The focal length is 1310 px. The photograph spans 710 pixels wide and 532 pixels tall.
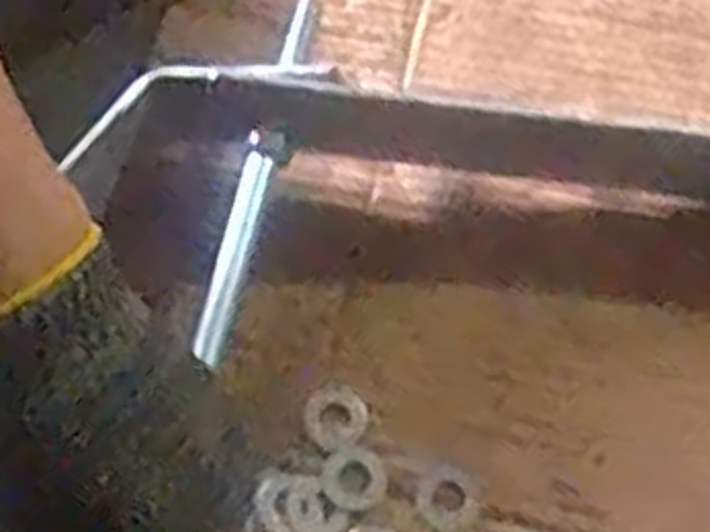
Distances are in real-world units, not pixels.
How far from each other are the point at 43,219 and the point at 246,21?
0.241 metres

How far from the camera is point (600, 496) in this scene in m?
0.500

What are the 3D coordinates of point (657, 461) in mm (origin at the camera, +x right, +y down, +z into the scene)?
(115, 75, 504)

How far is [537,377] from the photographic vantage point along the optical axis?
0.522 metres

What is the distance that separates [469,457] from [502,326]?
0.057 meters

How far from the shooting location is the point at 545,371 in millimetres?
523

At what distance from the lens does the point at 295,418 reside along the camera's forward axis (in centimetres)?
51.3

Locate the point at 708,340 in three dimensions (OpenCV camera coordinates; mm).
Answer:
(141, 30, 529)

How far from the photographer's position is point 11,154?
393mm

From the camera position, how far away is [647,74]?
58.7 cm

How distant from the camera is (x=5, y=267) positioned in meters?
0.391

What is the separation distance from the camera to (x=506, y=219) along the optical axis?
0.556m

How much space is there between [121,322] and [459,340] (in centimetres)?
14.9

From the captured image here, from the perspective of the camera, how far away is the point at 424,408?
0.517 metres

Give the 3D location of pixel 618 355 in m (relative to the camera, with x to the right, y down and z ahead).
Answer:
(0.105, 0.035, 0.525)
